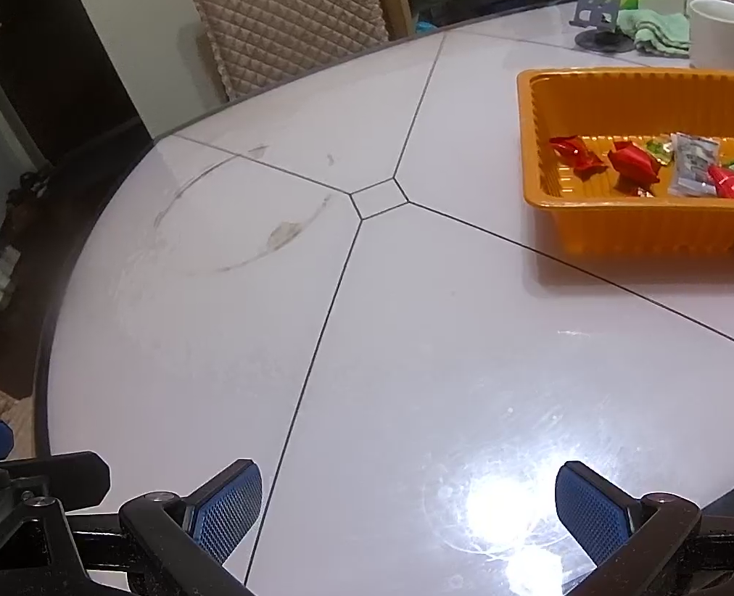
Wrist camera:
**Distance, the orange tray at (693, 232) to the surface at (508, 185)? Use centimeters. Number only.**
17.3

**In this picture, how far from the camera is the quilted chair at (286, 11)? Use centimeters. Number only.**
118.9

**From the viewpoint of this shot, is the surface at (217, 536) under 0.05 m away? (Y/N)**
N

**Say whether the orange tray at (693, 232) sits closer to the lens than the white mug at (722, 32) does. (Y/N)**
Y

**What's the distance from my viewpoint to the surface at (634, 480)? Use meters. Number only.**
0.268

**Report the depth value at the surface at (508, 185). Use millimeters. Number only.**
465

